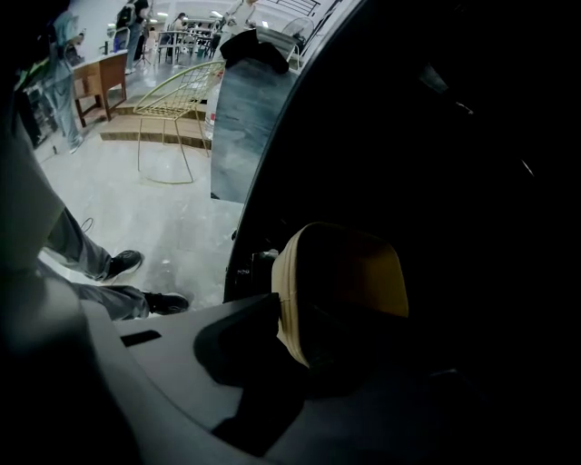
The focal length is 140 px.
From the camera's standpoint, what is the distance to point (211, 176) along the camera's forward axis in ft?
2.270

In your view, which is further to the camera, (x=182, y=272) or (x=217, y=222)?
(x=217, y=222)

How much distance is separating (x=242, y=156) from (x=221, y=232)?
461mm

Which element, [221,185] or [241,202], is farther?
[241,202]

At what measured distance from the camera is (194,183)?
2.735 feet

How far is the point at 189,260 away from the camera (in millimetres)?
649

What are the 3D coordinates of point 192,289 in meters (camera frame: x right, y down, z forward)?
(-0.518, 0.309, 0.599)

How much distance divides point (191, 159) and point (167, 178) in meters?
0.260

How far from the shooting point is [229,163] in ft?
2.089

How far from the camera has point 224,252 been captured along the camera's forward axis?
0.761 meters

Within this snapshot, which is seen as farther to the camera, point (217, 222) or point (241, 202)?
point (241, 202)

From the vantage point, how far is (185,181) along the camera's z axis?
807 mm

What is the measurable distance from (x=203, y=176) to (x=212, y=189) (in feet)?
0.773

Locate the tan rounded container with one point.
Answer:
[340, 282]

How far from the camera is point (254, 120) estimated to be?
45.8 cm

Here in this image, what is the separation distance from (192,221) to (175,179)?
37.9cm

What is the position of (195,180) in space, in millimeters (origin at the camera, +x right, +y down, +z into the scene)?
(-686, -363, 845)

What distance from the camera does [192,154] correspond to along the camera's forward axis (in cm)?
91.2
